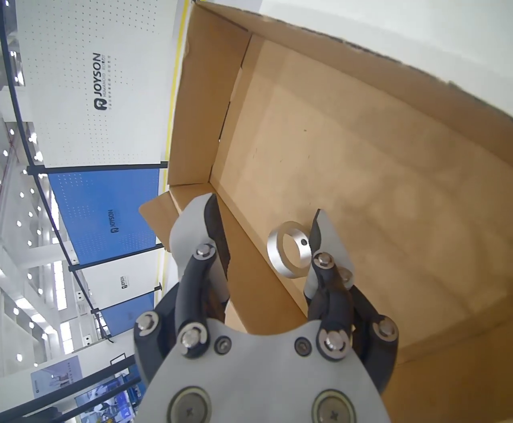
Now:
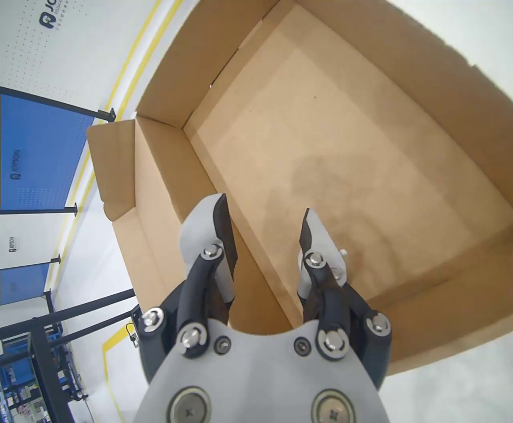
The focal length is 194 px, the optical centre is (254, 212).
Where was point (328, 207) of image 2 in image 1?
[348, 241]
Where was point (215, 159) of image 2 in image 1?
[238, 204]
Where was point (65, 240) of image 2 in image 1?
[161, 270]
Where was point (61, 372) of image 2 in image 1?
hidden
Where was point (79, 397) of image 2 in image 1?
hidden
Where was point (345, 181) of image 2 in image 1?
[359, 212]
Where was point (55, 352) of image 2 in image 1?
hidden
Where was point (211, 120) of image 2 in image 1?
[227, 169]
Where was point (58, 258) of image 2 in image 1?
[160, 286]
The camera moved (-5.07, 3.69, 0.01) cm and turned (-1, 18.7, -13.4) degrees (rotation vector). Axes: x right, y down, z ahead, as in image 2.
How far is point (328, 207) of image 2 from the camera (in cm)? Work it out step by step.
Match in image 1: (348, 241)
Lens distortion: small
With the camera's turn undone = (348, 241) rotated by (1, -18.7, 13.4) degrees = (271, 247)
Parallax in x = 271 − 328 = -57 px
Pixels from centre = 271 − 254 = 17 px
Depth = (focal length × move right − pixels from centre × move ahead) ÷ parallax = (194 × (-5.07) − 17 × 0.01) ÷ (-57) = (-983.58 − 0.17) ÷ (-57) = -983.75 ÷ (-57) = 17.3 cm
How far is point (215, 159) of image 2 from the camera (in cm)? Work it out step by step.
Match in image 1: (238, 204)
Lens distortion: small
With the camera's turn undone = (238, 204) rotated by (1, -18.7, 13.4) degrees = (174, 188)
Parallax in x = 174 − 215 = -41 px
Pixels from centre = 174 − 254 = -80 px
Depth = (focal length × move right − pixels from centre × move ahead) ÷ parallax = (194 × (-5.07) − (-80) × 0.01) ÷ (-41) = (-983.58 − (-0.8)) ÷ (-41) = -982.78 ÷ (-41) = 24.0 cm
